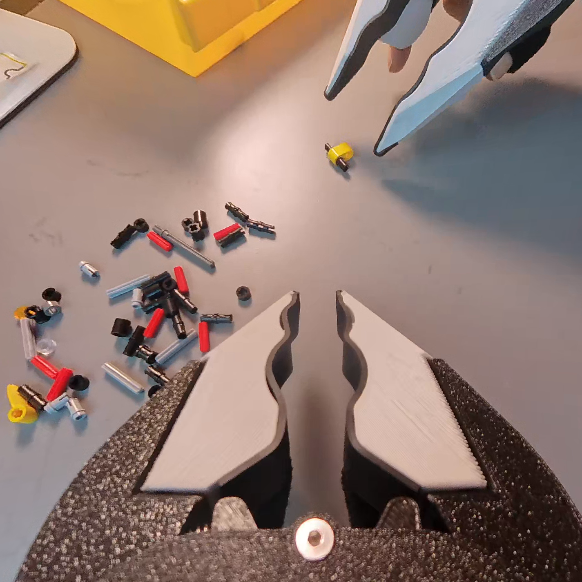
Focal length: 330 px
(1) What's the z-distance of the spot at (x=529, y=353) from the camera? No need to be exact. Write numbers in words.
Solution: sixteen centimetres
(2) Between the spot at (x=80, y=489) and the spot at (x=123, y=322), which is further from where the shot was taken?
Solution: the spot at (x=123, y=322)
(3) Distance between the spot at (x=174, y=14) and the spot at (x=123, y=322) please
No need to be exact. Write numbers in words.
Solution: nineteen centimetres
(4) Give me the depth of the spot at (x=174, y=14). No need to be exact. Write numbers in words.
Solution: twenty-three centimetres
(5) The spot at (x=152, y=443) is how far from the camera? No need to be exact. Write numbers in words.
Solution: seven centimetres
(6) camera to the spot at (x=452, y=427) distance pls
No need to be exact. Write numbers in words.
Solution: seven centimetres
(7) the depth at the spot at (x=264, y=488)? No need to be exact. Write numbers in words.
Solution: seven centimetres
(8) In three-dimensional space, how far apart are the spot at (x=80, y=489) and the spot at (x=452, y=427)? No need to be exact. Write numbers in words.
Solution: eight centimetres
